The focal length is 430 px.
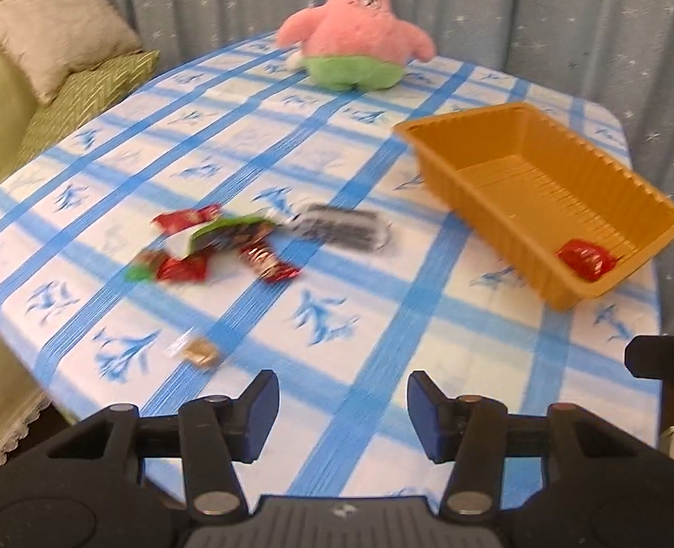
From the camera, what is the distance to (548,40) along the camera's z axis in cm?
73.9

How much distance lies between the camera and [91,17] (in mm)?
1023

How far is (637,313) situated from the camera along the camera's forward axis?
0.335 m

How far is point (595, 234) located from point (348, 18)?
17.29 inches

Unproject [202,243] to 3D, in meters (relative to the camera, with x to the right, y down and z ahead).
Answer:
(-0.108, -0.025, 0.336)

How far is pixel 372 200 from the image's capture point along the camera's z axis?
442 mm

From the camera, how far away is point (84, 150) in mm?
520

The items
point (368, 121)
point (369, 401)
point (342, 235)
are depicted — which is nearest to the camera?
point (369, 401)

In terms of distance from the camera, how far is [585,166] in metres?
0.429

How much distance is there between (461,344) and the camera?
317 mm

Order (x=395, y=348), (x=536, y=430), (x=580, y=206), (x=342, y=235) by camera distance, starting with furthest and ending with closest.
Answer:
(x=580, y=206), (x=342, y=235), (x=395, y=348), (x=536, y=430)

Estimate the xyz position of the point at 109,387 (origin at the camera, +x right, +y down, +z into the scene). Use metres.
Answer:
(-0.168, 0.084, 0.280)

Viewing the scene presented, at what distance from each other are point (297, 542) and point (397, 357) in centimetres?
26.2

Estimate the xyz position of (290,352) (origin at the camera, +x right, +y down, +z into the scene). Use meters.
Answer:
(-0.034, 0.057, 0.311)

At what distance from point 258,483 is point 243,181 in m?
0.325

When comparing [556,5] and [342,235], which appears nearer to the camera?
[342,235]

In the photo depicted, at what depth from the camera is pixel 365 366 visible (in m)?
0.303

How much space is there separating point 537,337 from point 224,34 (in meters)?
1.133

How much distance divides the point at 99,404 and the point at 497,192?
43.9 centimetres

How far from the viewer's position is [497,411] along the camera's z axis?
0.092m

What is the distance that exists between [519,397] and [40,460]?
29.3 cm

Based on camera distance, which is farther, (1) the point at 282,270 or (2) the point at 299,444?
(1) the point at 282,270

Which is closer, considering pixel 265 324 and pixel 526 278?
pixel 265 324
